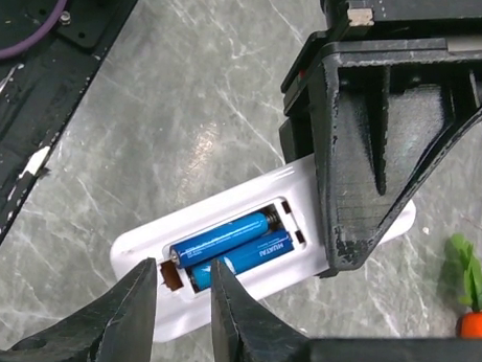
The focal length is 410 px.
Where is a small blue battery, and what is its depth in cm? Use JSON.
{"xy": [199, 249], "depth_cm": 16.5}
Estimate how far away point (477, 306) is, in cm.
48.3
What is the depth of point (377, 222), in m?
0.164
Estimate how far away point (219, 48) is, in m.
0.455
